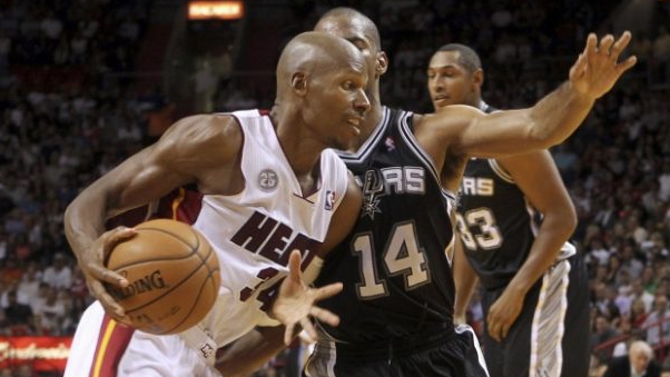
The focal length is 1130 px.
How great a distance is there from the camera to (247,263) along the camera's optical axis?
386cm

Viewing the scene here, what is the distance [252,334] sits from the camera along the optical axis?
4232 millimetres

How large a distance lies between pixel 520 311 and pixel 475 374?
4.10ft

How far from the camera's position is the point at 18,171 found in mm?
17916

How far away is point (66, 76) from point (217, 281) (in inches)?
707

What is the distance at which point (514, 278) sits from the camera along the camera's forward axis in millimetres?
5444

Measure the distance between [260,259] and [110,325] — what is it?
0.55 meters

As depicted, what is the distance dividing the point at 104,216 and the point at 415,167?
4.10ft

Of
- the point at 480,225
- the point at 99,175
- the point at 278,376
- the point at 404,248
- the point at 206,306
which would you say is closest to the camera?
the point at 206,306

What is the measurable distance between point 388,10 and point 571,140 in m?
5.52

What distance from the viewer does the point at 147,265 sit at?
10.8 ft

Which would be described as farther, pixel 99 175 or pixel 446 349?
pixel 99 175

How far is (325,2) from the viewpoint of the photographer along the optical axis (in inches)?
872

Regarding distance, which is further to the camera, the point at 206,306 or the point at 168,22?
the point at 168,22

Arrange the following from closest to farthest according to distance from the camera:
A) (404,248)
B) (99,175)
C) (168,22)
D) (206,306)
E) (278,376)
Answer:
(206,306)
(404,248)
(278,376)
(99,175)
(168,22)

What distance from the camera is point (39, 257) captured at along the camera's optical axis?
15736 mm

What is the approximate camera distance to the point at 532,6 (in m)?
20.6

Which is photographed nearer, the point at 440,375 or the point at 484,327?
the point at 440,375

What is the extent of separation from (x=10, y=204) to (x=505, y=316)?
12.9 metres

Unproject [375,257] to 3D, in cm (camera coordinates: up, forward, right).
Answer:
(-26, 423, 15)

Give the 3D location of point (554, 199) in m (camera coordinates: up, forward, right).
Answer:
(-0.05, 5.42, 1.05)

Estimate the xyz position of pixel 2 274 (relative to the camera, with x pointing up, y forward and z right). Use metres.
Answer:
(-1.11, 14.67, -4.31)

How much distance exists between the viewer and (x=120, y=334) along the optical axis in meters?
3.74
